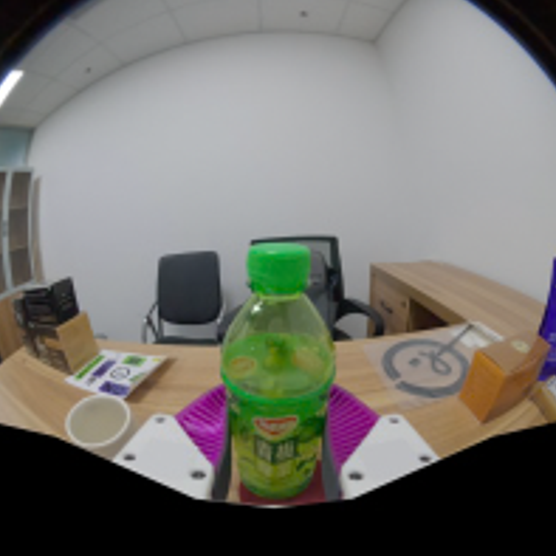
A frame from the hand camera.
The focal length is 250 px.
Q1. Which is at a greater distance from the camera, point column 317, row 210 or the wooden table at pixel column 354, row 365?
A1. Point column 317, row 210

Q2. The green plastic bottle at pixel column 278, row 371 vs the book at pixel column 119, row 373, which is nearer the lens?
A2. The green plastic bottle

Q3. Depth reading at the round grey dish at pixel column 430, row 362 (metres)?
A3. Approximately 0.32 m

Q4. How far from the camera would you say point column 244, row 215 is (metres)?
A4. Approximately 1.44 m

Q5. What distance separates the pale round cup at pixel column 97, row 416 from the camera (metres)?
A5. Approximately 0.16 m

